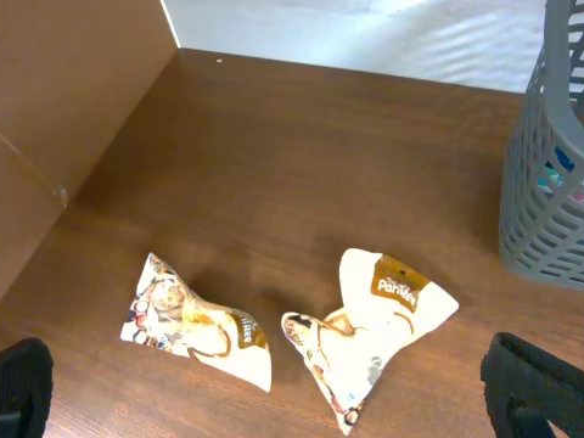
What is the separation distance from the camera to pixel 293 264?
0.56 metres

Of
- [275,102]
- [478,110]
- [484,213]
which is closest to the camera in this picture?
[484,213]

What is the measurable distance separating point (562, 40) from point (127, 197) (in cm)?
61.1

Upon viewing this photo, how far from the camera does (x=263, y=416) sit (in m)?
0.47

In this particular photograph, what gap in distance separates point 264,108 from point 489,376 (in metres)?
0.68

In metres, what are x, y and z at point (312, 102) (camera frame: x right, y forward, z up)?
(0.036, 0.722, 0.212)

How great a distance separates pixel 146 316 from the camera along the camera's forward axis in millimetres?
502

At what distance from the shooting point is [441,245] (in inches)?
21.78

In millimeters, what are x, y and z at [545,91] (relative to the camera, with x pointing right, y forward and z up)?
(201, 314, 101)

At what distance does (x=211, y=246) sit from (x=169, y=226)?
3.19 inches

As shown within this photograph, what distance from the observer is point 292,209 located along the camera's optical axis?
60.9cm

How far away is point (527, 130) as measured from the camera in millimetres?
432

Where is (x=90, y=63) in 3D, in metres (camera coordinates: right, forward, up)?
(-0.335, 0.647, 0.258)

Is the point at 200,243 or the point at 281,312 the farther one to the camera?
the point at 200,243

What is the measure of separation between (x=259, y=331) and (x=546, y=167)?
1.140 ft

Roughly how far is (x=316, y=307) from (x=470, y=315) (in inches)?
7.64

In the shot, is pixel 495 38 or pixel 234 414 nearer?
pixel 234 414

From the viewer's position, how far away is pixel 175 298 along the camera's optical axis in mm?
483

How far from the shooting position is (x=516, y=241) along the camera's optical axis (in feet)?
1.52

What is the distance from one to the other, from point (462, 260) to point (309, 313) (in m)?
0.22

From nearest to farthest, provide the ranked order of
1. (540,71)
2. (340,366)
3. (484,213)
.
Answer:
1. (540,71)
2. (340,366)
3. (484,213)

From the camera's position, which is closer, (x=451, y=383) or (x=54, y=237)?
(x=451, y=383)

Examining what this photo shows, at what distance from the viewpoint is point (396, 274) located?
1.600 feet
